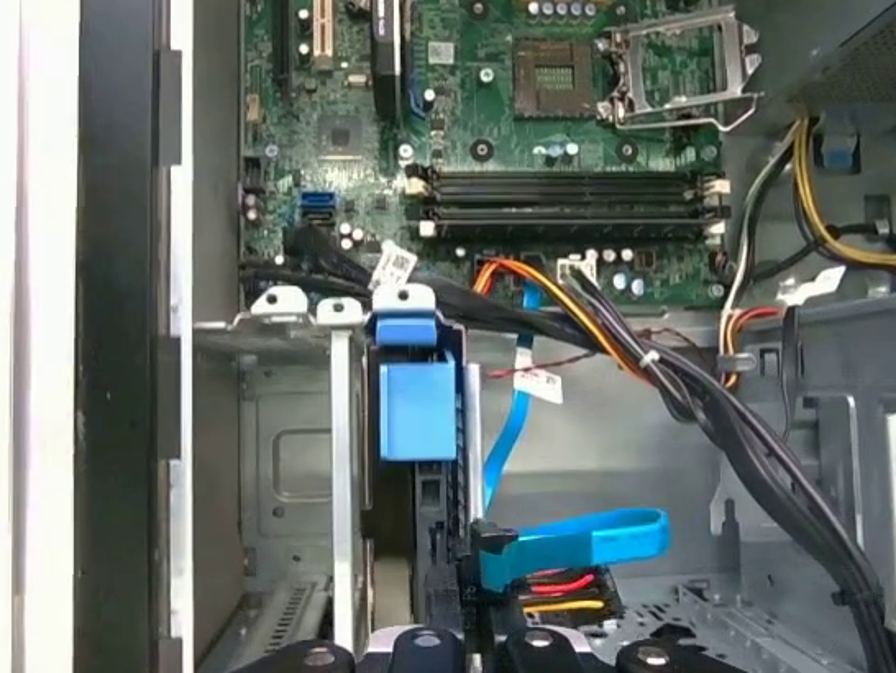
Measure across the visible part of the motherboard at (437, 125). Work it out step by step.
Real size ≈ 24.3 cm
Opposite edges: (242, 125), (721, 125)
Size in pixels = 721 − 242 = 479 px
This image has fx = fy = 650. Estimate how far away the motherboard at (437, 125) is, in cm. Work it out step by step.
Depth = focal length × real size / size in pixels = 650 × 24.3 / 479 = 33.0 cm
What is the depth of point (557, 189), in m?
0.322
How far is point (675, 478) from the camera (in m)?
0.342
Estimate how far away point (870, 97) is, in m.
0.305
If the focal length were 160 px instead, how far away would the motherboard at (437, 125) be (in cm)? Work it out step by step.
Depth = focal length × real size / size in pixels = 160 × 24.3 / 479 = 8.1 cm
